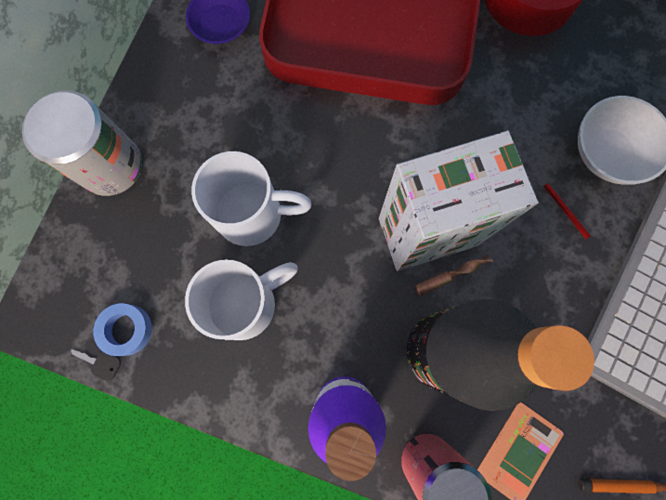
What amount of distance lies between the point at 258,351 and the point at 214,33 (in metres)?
0.380

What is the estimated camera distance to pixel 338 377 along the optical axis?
52.0 centimetres

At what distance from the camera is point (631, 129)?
1.865 feet

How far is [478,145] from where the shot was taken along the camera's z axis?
39.2cm

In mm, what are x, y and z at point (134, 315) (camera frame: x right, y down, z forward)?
(-207, 68, 524)

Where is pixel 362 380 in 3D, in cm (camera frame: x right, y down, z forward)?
(3.1, 13.7, 52.8)

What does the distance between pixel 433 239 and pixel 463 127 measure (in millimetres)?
239

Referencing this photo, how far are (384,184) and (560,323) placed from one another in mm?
243

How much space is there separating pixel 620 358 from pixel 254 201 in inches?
16.56

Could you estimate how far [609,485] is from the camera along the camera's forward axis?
49.7 centimetres

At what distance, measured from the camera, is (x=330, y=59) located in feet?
1.951

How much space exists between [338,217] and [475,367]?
28.3 cm

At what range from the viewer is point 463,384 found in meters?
0.331

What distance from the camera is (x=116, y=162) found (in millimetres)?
514

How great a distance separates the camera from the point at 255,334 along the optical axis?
1.705 feet

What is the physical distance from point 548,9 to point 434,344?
42.4 centimetres

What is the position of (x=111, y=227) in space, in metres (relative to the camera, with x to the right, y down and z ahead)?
(-0.248, -0.025, 0.561)

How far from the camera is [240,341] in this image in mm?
537
